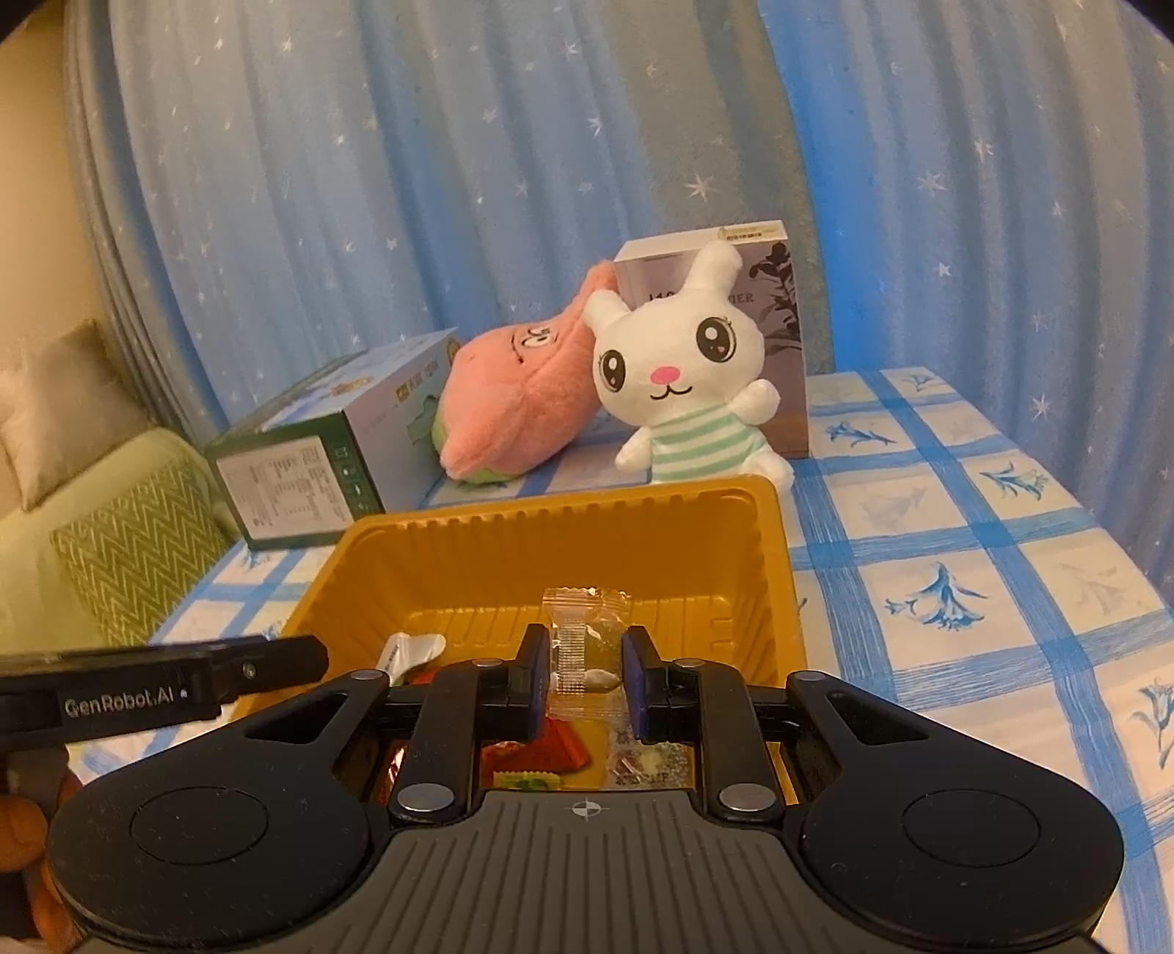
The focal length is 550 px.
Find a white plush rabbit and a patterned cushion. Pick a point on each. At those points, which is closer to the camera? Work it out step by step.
White plush rabbit: at (679, 365), depth ~ 33.9 cm
Patterned cushion: at (132, 558), depth ~ 85.8 cm
Comparison: 33.9 < 85.8
Closer to the camera: white plush rabbit
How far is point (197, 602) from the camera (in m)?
0.454
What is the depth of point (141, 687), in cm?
10.4
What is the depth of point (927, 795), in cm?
5.0
